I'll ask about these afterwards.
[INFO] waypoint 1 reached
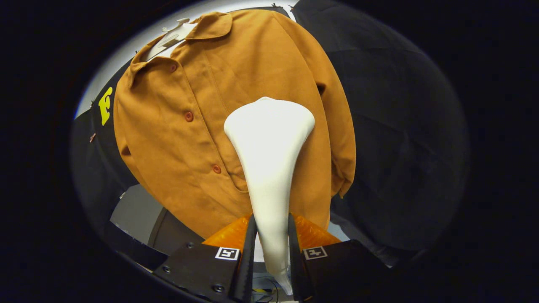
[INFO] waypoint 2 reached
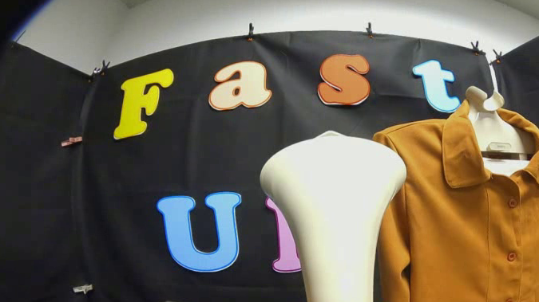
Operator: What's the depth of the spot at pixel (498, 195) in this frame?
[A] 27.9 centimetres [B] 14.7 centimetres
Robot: A
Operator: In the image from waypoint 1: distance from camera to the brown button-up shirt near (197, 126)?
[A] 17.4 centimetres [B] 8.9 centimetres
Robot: A
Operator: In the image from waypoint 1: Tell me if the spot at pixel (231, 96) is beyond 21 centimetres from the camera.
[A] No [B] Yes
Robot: A
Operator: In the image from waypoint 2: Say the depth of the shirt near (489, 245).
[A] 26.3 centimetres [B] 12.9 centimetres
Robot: A
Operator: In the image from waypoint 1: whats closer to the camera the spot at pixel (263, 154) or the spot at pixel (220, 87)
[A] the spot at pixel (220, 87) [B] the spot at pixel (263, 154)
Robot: B
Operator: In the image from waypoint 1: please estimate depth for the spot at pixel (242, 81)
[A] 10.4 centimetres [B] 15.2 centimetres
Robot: B
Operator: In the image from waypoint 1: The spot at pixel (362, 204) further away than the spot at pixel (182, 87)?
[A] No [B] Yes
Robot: B
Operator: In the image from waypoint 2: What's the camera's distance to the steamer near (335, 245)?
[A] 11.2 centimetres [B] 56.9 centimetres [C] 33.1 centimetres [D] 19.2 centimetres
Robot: A
